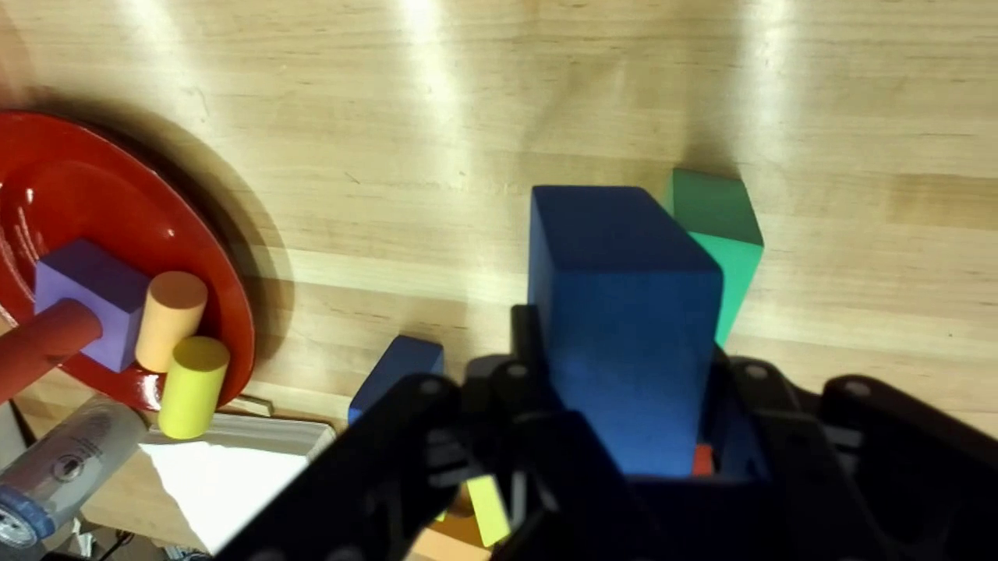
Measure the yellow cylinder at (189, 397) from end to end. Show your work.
Physical size ≈ 8.2 cm
Edge pixels: (178, 438), (206, 336)
Size in the image = sqrt((206 - 178)^2 + (438 - 336)^2) = 106 px
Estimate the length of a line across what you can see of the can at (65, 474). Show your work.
Physical size ≈ 6.2 cm
Edge pixels: (38, 441), (86, 498)
Size in the image = sqrt((86 - 38)^2 + (498 - 441)^2) = 75 px
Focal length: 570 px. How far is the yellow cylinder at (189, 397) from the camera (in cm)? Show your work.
Distance = focal length * physical size / size in the image = 570 * 8.2 / 106 = 44.1 cm
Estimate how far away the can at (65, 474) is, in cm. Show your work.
Distance = focal length * physical size / size in the image = 570 * 6.2 / 75 = 47.1 cm
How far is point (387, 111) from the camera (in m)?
0.318
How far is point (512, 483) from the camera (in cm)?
10.7
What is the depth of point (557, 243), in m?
0.138
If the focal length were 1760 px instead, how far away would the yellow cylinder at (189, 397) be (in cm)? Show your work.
Distance = focal length * physical size / size in the image = 1760 * 8.2 / 106 = 136.2 cm
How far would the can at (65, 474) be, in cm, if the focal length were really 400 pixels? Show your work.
Distance = focal length * physical size / size in the image = 400 * 6.2 / 75 = 33.1 cm
